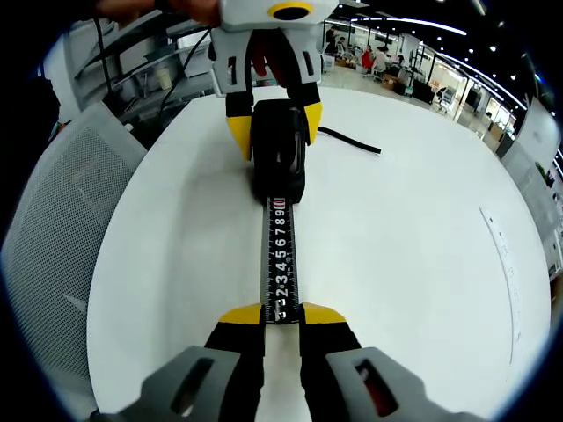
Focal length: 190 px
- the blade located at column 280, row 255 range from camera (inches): 5.4
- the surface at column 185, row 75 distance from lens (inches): 34.3
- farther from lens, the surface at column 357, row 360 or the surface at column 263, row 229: surface at column 263, row 229
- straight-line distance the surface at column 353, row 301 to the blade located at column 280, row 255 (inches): 2.7
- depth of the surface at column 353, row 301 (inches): 5.1
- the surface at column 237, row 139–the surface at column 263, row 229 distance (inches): 3.4
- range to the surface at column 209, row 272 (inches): 5.6
